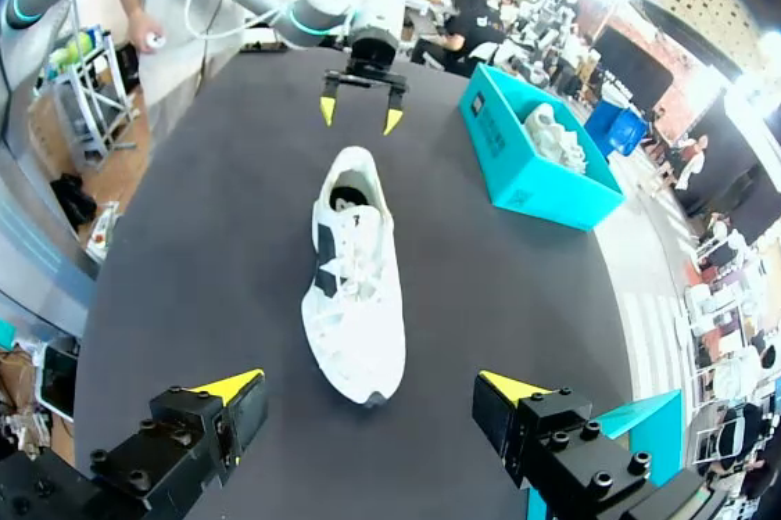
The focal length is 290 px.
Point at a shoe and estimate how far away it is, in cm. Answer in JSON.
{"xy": [355, 278], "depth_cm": 29.1}
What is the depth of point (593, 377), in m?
0.39
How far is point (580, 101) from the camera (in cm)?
369.9
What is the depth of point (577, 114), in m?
3.22
